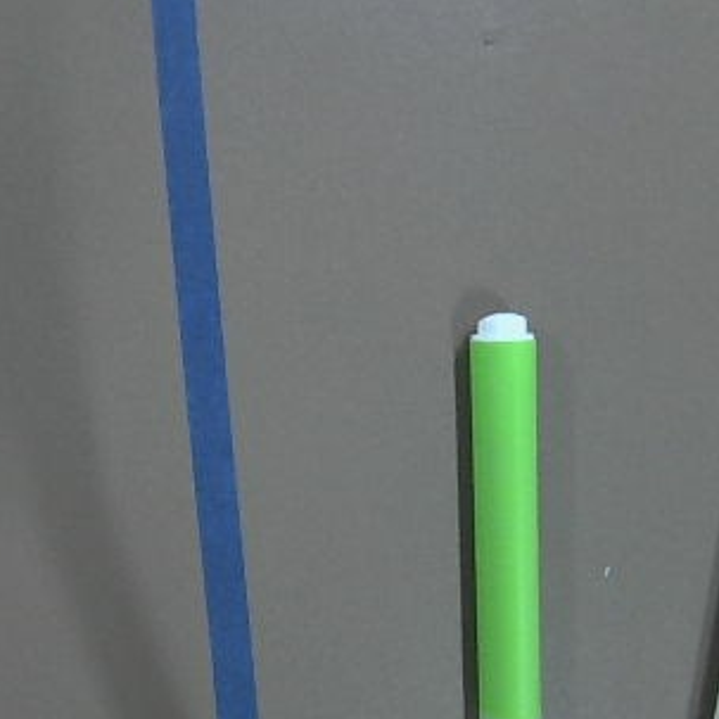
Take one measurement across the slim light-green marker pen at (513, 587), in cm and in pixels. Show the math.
True span ≈ 1.4 cm
Opposite edges: (479, 589), (538, 587)
Apparent span = sqrt((538 - 479)^2 + (589 - 587)^2) = 59 px
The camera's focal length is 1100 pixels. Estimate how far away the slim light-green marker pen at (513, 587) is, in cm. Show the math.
Distance from the camera = focal length * true span / apparent span = 1100 * 1.4 / 59 = 26.1 cm
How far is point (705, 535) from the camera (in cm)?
28.3
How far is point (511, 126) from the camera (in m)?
0.27
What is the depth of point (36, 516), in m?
0.26
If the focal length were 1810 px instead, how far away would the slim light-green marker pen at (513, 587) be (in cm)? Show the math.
Distance from the camera = focal length * true span / apparent span = 1810 * 1.4 / 59 = 42.9 cm
